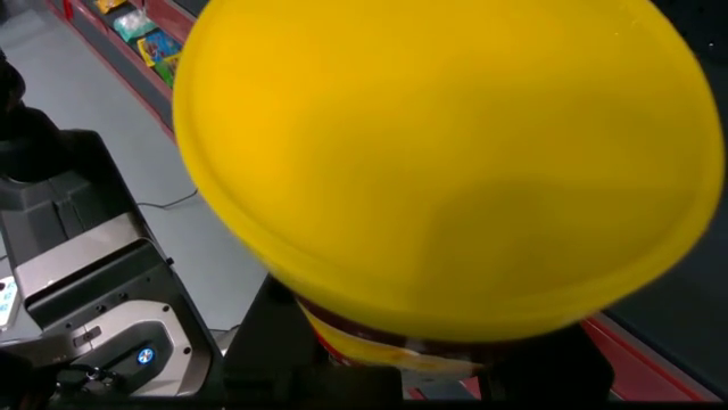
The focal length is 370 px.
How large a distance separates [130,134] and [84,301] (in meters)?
1.396

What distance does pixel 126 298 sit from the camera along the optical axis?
43.9cm

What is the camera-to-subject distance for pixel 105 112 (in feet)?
5.465

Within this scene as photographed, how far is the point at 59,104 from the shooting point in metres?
1.718

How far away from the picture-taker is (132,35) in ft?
3.576

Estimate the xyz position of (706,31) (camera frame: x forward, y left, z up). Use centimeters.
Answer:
(34.8, -32.3, 16.5)

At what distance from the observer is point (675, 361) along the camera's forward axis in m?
0.221

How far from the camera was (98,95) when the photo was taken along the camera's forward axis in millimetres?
1719

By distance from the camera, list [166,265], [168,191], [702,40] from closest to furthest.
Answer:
[702,40] → [166,265] → [168,191]

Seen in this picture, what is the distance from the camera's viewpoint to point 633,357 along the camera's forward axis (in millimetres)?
231

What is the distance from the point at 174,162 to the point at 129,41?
0.525 m

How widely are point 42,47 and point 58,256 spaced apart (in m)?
2.155

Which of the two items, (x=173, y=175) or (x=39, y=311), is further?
(x=173, y=175)

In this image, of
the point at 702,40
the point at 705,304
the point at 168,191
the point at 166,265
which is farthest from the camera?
the point at 168,191

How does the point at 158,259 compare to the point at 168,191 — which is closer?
the point at 158,259

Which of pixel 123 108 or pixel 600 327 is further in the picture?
pixel 123 108

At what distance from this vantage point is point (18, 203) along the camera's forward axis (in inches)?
18.96

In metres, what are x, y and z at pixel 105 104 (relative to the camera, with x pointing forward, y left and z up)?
(1.688, 1.174, 0.468)

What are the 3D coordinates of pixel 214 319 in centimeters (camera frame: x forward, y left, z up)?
(119.1, 47.4, -36.1)

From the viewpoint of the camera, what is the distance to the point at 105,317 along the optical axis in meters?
0.420

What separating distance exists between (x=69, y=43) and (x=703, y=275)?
8.429 ft

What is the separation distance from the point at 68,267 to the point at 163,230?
1020 mm

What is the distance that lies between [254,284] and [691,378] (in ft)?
3.797
